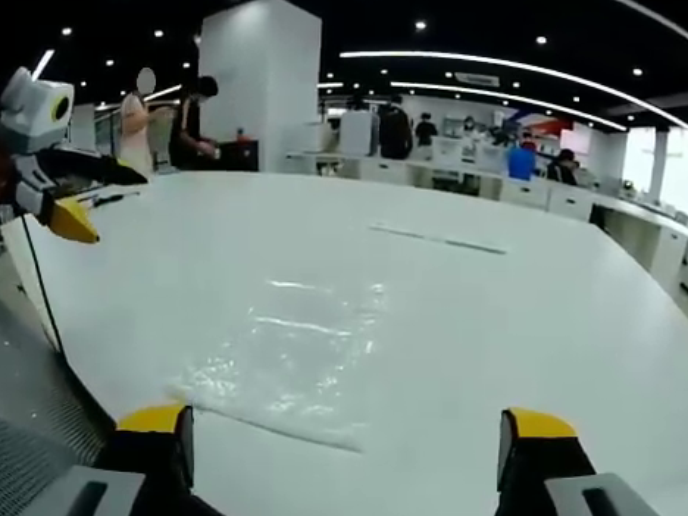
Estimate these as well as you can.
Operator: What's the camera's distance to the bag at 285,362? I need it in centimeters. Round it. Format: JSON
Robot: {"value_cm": 28}
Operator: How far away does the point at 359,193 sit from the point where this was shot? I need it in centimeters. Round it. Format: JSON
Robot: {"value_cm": 101}
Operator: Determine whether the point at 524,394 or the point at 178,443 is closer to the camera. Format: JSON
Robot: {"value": "point at 178,443"}
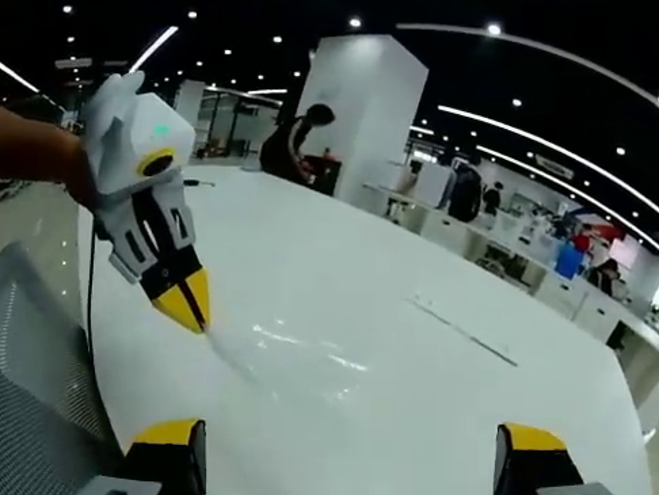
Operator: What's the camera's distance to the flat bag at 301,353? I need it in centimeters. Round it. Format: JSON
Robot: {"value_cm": 36}
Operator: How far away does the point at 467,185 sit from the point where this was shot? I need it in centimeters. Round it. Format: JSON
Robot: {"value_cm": 221}
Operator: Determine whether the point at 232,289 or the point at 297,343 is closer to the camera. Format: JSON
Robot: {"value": "point at 297,343"}
